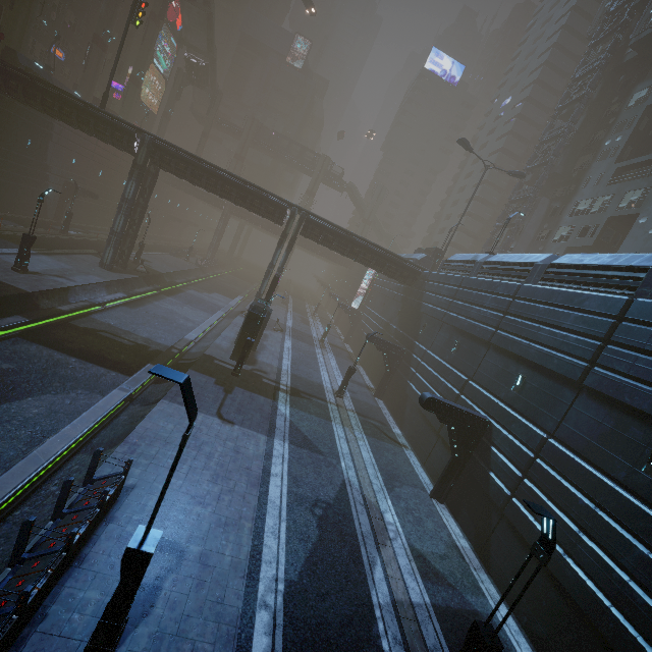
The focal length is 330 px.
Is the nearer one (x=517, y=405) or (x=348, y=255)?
(x=517, y=405)

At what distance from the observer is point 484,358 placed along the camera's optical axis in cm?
1838

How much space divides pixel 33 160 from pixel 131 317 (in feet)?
76.8

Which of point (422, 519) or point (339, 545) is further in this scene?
point (422, 519)

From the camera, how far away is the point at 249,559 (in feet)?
30.0

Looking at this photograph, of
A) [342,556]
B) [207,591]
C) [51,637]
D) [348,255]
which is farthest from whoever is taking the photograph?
[348,255]

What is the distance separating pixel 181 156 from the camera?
88.8 feet

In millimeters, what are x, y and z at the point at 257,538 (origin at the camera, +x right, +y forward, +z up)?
(-2093, 9922, -6465)

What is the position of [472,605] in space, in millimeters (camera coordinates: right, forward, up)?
(4985, 11117, -9536)

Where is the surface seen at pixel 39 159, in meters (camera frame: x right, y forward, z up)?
(-29.85, 33.94, 17.34)

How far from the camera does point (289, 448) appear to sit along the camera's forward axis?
1521cm

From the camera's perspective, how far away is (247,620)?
7.70 m

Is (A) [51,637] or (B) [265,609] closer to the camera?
(A) [51,637]

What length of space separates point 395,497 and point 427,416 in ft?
22.7

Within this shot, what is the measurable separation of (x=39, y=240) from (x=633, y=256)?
4097 centimetres

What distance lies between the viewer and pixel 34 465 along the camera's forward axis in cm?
942

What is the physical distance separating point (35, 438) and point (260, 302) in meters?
17.3

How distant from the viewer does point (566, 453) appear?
11828 millimetres

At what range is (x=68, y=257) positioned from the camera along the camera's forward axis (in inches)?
1096

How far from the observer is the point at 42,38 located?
133ft

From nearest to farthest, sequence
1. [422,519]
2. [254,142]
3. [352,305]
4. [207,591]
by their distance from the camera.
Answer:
[207,591] < [422,519] < [352,305] < [254,142]

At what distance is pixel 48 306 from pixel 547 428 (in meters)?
27.1

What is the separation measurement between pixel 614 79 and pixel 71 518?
194 ft
